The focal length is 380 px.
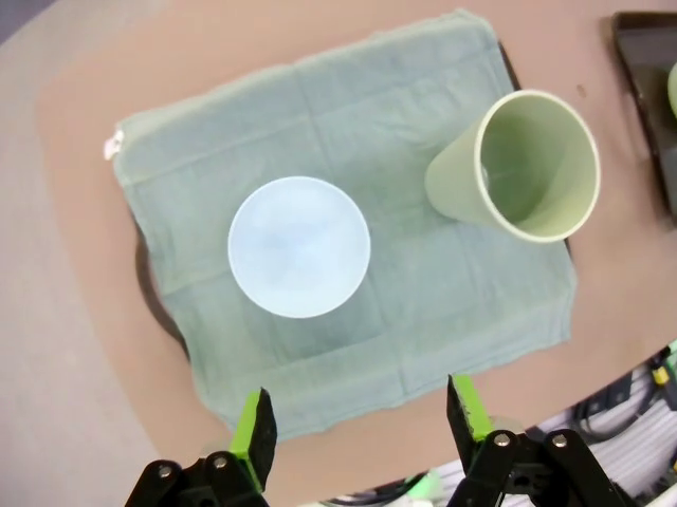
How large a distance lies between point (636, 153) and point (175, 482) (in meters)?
0.596

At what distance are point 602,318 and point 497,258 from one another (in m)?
0.215

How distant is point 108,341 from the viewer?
0.342m

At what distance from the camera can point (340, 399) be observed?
0.370 metres

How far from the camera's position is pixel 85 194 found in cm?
32.3

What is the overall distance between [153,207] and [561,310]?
1.499 feet

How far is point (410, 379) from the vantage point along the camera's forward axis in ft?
1.245

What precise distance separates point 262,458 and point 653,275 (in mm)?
588

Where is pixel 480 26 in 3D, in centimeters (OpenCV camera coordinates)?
(16.0, -25.4, 33.8)

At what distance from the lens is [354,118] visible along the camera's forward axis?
33.8cm

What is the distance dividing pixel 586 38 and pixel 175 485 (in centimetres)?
60.3

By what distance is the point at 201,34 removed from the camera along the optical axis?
323 millimetres

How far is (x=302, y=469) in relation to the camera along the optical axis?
1.264 feet

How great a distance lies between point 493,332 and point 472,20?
1.130 ft

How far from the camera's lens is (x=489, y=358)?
394 mm

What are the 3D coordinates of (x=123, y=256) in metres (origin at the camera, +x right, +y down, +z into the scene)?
(-0.203, -0.005, 0.335)

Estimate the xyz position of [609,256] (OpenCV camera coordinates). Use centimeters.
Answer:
(36.1, -0.7, 40.8)

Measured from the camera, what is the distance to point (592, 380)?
429 mm
